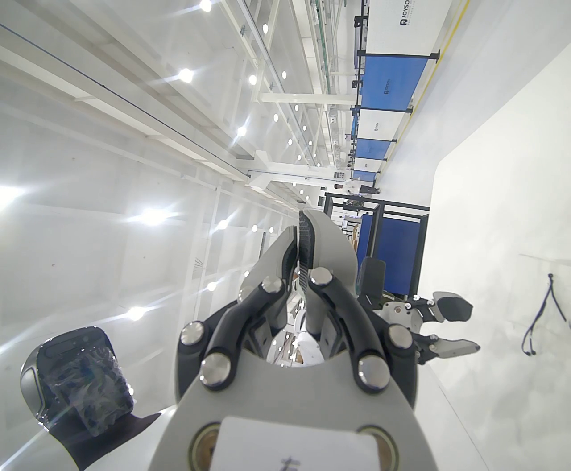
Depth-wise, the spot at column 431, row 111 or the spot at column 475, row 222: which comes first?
The spot at column 475, row 222, by the look of it.

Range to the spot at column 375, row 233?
The depth is 5 ft.

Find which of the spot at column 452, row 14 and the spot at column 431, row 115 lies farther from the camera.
I'd go with the spot at column 431, row 115.

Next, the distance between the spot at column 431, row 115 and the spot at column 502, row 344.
Looks like 13 ft.

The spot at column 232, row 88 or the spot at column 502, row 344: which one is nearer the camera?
The spot at column 502, row 344.

